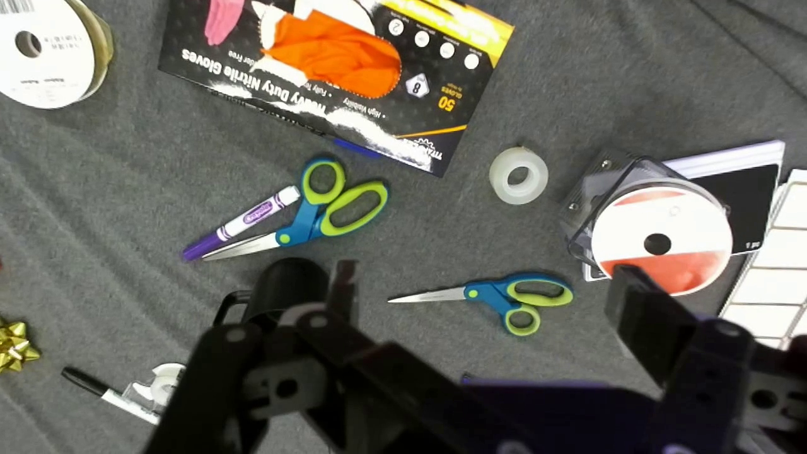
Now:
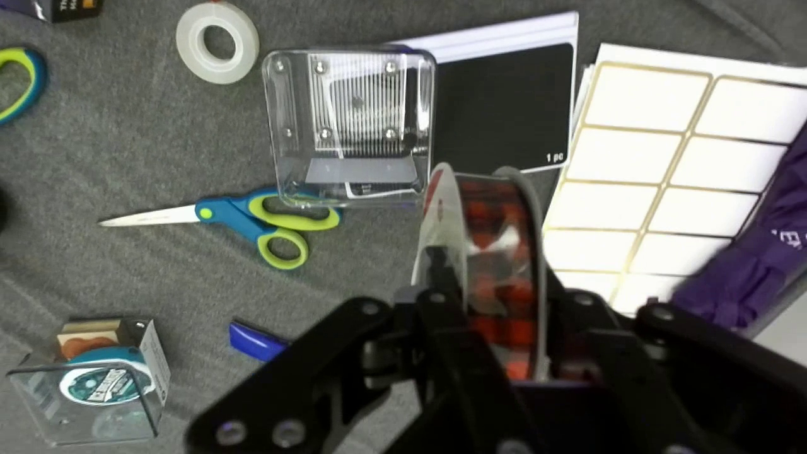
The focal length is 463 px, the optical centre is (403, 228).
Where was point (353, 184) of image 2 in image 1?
[592, 269]
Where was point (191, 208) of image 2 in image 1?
[462, 289]
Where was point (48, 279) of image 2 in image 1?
hidden
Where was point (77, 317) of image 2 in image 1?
hidden
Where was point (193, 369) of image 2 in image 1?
hidden
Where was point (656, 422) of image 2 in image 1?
on the gripper
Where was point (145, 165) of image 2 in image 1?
[434, 258]
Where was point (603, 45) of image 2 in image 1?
[794, 170]
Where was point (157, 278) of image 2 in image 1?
[416, 341]
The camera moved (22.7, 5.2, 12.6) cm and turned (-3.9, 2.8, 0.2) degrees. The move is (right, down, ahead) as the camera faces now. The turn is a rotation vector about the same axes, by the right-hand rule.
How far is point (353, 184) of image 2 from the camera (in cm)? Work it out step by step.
Match in image 1: (592, 269)
Lens distortion: small
Corrected for the turn = (592, 269) rotated by (3.9, -2.8, -0.2) degrees = (566, 236)
Disparity in x = 566 − 353 = 213 px
Pixels from centre = 566 − 403 = 163 px
Depth = (focal length × move right − pixels from centre × move ahead) ÷ disparity = (463 × 22.7 − 163 × 12.6) ÷ 213 = (10510.1 − 2053.8) ÷ 213 = 8456.3 ÷ 213 = 39.7 cm
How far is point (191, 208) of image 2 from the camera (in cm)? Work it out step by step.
Match in image 1: (462, 289)
Lens distortion: small
Corrected for the turn = (462, 289) rotated by (3.9, -2.8, -0.2) degrees = (439, 257)
Disparity in x = 439 − 191 = 248 px
Pixels from centre = 439 − 403 = 36 px
Depth = (focal length × move right − pixels from centre × move ahead) ÷ disparity = (463 × 22.7 − 36 × 12.6) ÷ 248 = (10510.1 − 453.6) ÷ 248 = 10056.5 ÷ 248 = 40.6 cm
